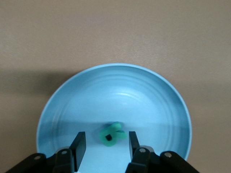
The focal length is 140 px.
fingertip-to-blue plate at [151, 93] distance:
8.1 cm
